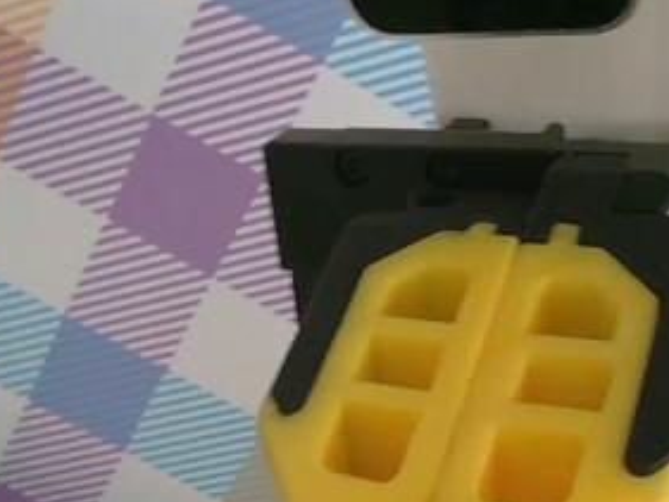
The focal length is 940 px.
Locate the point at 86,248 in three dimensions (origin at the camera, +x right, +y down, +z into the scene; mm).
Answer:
(-182, 0, 705)

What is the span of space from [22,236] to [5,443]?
0.186 meters

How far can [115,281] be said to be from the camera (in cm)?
71.0

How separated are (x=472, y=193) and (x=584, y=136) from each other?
2.5 centimetres

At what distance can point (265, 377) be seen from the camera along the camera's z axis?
71.7 centimetres

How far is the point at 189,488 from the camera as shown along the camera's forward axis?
76.0 centimetres

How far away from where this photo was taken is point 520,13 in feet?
0.431

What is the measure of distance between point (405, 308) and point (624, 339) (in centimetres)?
3.1

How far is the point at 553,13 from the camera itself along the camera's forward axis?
0.130 metres

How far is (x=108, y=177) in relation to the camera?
684mm

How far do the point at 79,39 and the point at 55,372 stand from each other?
258mm

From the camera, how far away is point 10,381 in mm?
752

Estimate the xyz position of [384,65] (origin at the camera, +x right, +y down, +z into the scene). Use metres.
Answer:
(0.033, -0.119, 0.629)

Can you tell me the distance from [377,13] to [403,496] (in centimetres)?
7.1

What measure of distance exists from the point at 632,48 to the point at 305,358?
2.86 inches

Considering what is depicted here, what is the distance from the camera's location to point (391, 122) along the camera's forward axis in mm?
640

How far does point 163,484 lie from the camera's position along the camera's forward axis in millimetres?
762

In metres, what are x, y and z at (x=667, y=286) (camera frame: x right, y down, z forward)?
(0.041, 0.005, 0.114)
